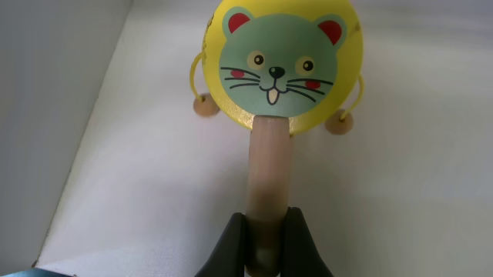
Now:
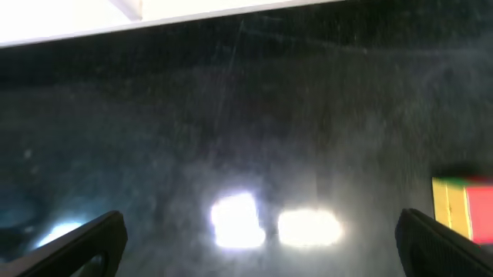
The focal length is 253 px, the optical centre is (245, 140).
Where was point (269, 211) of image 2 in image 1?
out of view
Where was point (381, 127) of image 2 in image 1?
out of view
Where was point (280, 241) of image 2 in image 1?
out of view
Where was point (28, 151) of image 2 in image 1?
out of view
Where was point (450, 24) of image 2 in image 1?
out of view
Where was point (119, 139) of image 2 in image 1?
out of view
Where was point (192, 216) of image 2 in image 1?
out of view
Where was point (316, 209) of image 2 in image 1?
out of view
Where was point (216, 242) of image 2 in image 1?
out of view
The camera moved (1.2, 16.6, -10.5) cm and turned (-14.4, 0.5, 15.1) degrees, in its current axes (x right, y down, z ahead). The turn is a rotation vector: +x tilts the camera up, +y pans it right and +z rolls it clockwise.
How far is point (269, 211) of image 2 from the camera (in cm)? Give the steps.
Same point in image 1: out of view, so can't triangulate
Depth by eye ≈ 30.8 cm
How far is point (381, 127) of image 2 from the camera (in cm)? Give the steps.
Same point in image 1: out of view, so can't triangulate
Depth by eye ≈ 29.7 cm
